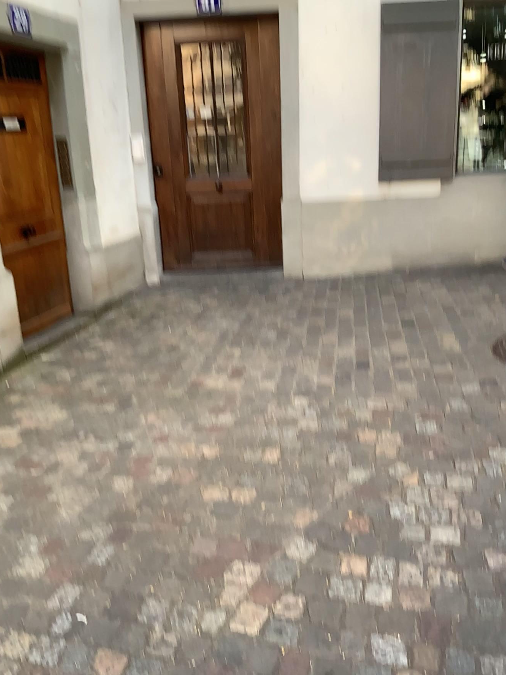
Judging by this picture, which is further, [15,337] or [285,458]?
[15,337]

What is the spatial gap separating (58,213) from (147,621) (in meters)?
3.45

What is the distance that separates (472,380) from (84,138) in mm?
3245

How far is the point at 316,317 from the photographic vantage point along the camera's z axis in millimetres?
4298

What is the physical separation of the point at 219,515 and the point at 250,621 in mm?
514

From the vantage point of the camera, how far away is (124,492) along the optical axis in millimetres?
2461

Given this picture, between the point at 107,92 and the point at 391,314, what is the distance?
2893mm

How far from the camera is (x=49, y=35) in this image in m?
4.13

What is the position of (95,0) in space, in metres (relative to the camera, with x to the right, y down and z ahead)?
(-1.18, -2.53, 4.57)

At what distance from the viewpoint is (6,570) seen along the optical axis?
2.09 metres

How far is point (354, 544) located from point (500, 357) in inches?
67.2

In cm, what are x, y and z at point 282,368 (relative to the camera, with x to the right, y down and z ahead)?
(17, 18, 351)

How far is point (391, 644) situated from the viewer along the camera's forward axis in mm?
1713

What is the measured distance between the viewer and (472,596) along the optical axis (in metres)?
1.86

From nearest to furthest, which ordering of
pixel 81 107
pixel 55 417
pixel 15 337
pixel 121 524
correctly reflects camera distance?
1. pixel 121 524
2. pixel 55 417
3. pixel 15 337
4. pixel 81 107

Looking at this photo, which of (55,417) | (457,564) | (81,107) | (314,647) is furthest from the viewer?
(81,107)

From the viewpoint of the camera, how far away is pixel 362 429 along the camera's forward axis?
279 cm

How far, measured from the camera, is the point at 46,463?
271 cm

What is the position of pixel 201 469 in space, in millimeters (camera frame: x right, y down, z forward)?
(-214, 552, 2588)

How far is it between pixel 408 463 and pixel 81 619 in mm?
1357

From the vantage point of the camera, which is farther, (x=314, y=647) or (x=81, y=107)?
(x=81, y=107)

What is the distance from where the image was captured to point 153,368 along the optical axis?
3657mm

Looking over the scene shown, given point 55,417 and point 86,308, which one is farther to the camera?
point 86,308
